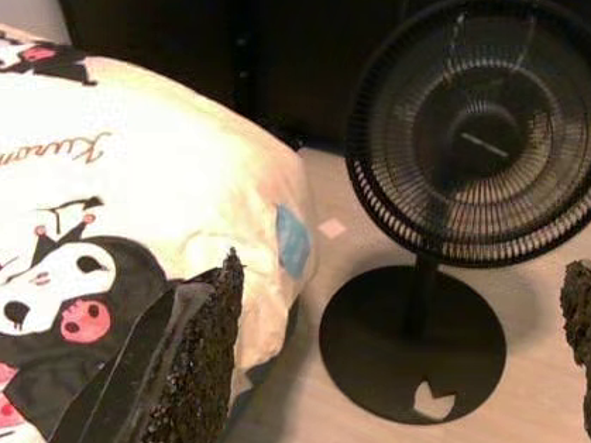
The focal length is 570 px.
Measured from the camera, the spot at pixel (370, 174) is 70.0 cm away.
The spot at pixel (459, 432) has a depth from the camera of 84.9 cm.
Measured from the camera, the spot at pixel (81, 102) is 69.4 cm away.
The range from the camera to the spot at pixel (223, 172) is 62.3 cm.
